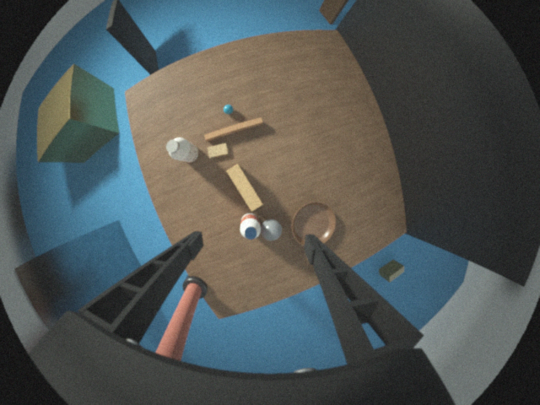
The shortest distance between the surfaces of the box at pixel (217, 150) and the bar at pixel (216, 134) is 21 mm.
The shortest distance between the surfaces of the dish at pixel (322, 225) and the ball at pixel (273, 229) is 32 mm.
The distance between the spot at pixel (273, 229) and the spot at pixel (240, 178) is 162 mm.
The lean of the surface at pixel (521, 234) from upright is 0°.
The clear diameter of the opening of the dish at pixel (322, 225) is 143 mm.
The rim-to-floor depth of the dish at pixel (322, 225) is 21 mm.
